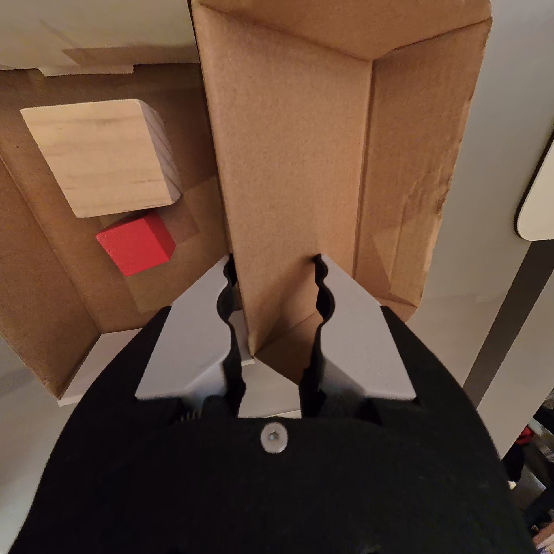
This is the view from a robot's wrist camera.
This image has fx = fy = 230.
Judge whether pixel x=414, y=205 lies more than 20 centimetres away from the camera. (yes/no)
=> No
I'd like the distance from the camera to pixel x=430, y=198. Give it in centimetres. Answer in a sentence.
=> In this image, the depth of pixel x=430, y=198 is roughly 13.6 centimetres.
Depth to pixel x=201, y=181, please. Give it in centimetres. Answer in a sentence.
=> Seen from the camera, pixel x=201, y=181 lies at a depth of 13.5 centimetres.
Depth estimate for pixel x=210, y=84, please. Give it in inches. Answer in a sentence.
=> The distance from the camera to pixel x=210, y=84 is 2.9 inches.
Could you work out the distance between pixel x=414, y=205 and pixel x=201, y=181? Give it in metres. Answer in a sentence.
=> Measured in 3D, the distance from pixel x=414, y=205 to pixel x=201, y=181 is 0.129 metres.
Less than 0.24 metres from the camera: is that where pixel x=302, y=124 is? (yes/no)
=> Yes
